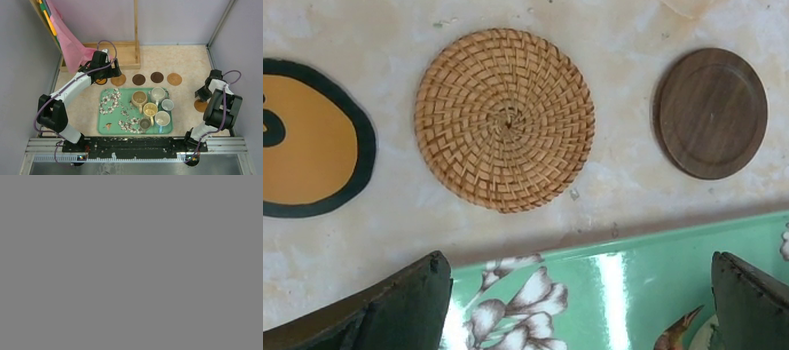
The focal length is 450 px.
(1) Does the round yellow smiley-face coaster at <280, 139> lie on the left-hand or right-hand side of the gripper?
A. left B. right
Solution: A
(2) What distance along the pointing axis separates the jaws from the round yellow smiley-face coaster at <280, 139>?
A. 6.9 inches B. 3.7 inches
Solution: B
